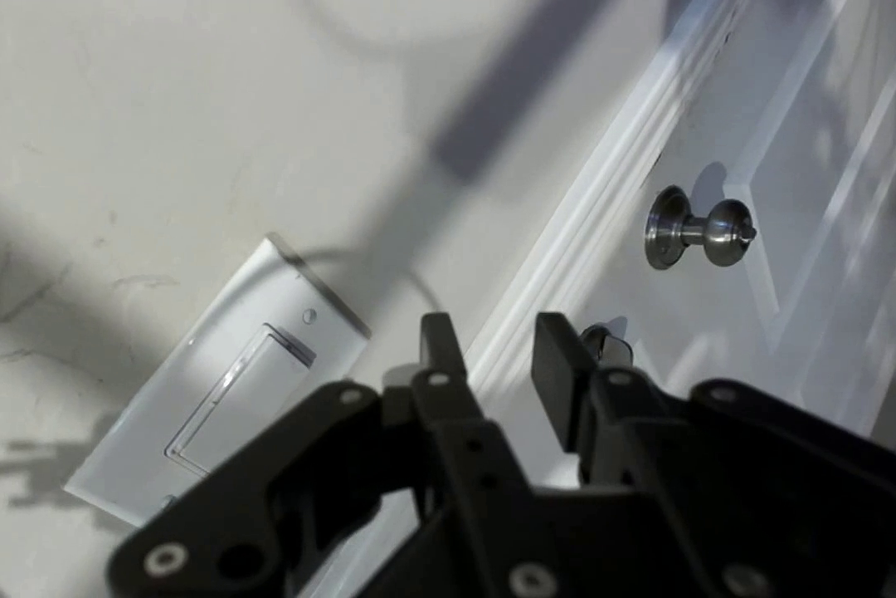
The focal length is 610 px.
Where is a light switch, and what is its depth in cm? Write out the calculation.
Location: (242, 386)
Opposite edges: (122, 521), (323, 284)
Span in the image = sqrt((323 - 122)**2 + (521 - 284)**2) = 311 px
Real span ~ 13.0 cm
Distance from the camera = focal length * real span / span in the image = 610 * 13.0 / 311 = 25.5 cm
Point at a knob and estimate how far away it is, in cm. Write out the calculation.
Location: (728, 232)
Opposite edges: (646, 223), (748, 246)
Span in the image = sqrt((748 - 646)**2 + (246 - 223)**2) = 105 px
Real span ~ 8.0 cm
Distance from the camera = focal length * real span / span in the image = 610 * 8.0 / 105 = 46.5 cm
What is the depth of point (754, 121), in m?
0.599
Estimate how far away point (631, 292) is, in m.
0.496
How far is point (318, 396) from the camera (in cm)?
11.9
